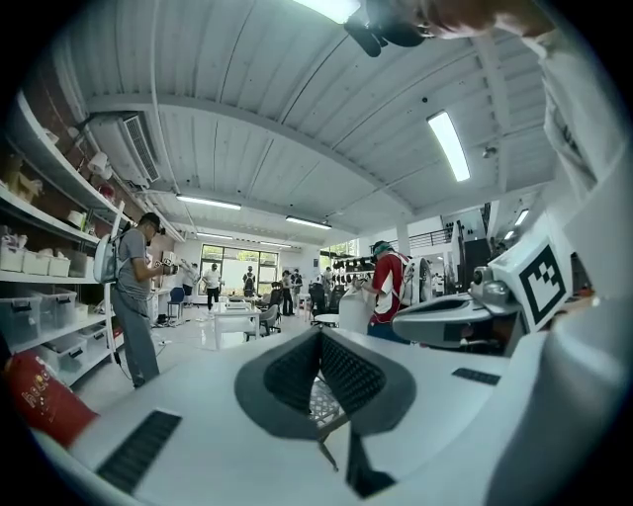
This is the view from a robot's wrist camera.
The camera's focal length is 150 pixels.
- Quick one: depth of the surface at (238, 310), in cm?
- Approx. 169.1 cm.
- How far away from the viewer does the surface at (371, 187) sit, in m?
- Approx. 2.273 m.
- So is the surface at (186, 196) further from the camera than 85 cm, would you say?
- Yes.
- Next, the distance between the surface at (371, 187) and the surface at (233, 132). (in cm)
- Approx. 215.1 cm.
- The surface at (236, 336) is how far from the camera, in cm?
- Approx. 254.4 cm.
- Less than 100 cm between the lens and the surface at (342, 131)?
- No.
